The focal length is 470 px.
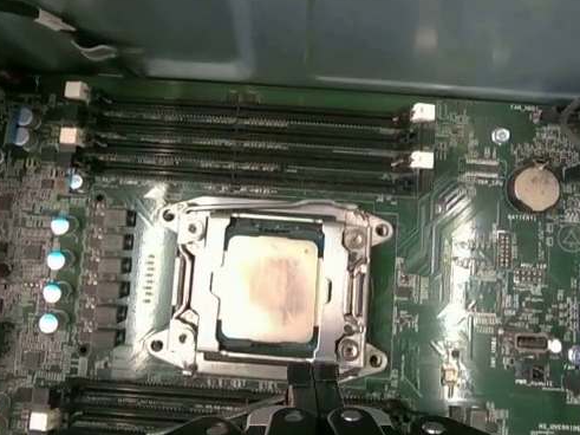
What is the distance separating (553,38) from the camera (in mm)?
158

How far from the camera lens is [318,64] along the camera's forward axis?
193 millimetres

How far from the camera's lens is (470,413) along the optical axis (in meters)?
0.201

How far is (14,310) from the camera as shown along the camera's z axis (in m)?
0.202

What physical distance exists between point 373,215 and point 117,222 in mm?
111

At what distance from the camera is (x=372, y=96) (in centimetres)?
21.0

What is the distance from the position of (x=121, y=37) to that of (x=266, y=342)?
0.138m

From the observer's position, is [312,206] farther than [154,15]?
Yes

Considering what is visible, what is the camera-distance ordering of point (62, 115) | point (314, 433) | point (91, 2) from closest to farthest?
point (314, 433) < point (91, 2) < point (62, 115)

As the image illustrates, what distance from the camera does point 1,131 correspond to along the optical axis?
20.9 centimetres

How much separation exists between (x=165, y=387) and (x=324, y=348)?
6.9cm

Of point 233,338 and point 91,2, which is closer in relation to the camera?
point 91,2

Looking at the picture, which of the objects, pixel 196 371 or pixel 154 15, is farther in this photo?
pixel 196 371

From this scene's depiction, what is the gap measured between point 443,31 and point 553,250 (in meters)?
0.112

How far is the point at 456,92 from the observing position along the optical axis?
0.211m

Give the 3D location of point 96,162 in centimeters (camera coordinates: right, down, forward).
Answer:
(-8.4, -2.4, 20.0)

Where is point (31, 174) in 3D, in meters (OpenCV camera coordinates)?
(-0.116, -0.019, 0.208)

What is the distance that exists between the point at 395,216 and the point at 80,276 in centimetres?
14.0

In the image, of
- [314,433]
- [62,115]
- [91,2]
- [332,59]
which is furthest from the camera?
[62,115]

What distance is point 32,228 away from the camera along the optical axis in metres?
0.205

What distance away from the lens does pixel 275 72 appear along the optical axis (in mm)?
202

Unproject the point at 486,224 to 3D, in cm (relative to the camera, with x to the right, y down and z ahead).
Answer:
(8.7, 0.3, 20.8)

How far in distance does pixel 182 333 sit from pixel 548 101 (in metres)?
0.191
